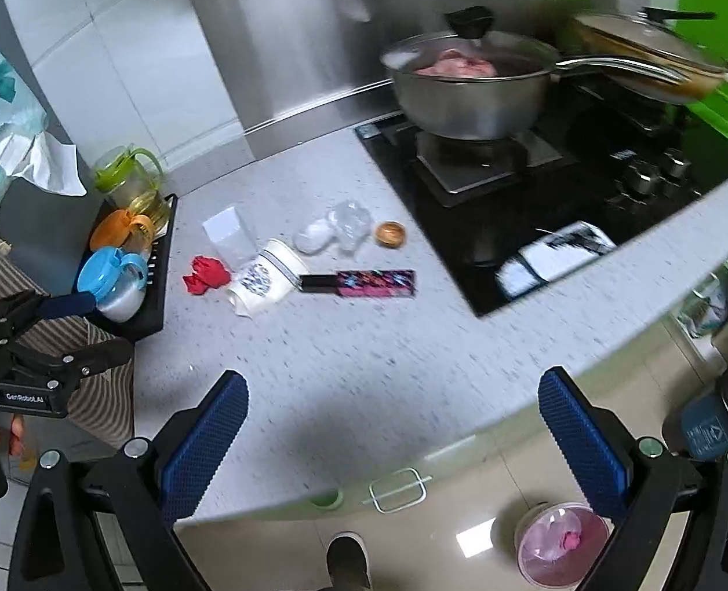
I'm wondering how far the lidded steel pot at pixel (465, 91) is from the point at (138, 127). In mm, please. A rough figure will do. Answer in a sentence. distance from the point at (138, 127) to the lidded steel pot at pixel (465, 91) is roughly 518 mm
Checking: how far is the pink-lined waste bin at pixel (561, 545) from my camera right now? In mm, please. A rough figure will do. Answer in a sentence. The pink-lined waste bin at pixel (561, 545) is at a depth of 639 mm.
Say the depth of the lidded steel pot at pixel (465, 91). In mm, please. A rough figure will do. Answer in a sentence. From the viewpoint of this photo, the lidded steel pot at pixel (465, 91) is 314 mm away.
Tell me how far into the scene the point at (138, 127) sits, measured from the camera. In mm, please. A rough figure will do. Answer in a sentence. Looking through the camera, the point at (138, 127) is about 465 mm away.
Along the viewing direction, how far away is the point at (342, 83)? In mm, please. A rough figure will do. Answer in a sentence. The point at (342, 83) appears at a camera distance of 536 mm.
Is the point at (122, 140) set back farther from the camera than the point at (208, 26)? yes
